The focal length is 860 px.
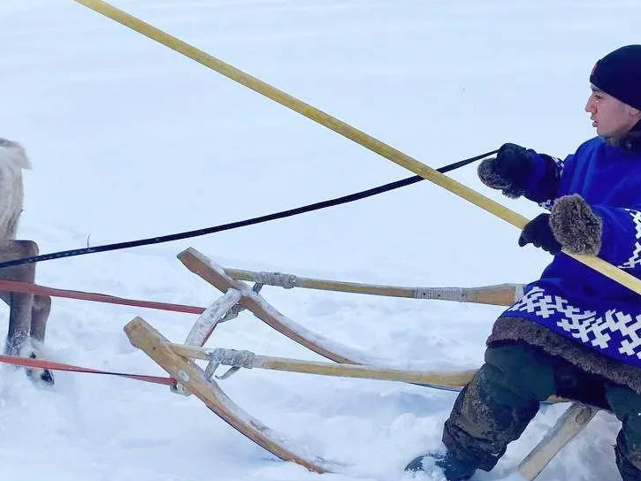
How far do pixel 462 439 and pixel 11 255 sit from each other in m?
2.08

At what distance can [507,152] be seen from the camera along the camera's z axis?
2946 mm

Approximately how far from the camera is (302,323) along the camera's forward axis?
4385 millimetres

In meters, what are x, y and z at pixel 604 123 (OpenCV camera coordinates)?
(0.88, -0.36, 2.58)

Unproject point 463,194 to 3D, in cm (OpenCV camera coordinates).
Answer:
(40, -13, 239)

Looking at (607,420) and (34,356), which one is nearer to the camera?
(607,420)

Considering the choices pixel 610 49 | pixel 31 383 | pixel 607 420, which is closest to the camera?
pixel 607 420

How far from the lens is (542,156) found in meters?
3.10

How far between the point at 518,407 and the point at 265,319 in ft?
4.36

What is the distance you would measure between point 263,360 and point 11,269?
1.42m

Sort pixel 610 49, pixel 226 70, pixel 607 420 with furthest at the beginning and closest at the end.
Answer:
pixel 610 49 → pixel 607 420 → pixel 226 70

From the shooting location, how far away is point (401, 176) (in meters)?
6.72

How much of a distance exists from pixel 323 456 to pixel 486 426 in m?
0.71

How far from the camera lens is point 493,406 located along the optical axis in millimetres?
2724

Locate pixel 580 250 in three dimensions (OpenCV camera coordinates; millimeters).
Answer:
(691, 28, 2232)

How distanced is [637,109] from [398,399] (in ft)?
5.57

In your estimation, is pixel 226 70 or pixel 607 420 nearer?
pixel 226 70

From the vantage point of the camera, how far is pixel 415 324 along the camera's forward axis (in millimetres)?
4261

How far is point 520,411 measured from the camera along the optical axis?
2.75m

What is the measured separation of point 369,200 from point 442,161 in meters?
0.97

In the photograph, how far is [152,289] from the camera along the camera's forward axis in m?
4.76

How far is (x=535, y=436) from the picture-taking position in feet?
10.5

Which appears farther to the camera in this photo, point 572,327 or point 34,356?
point 34,356
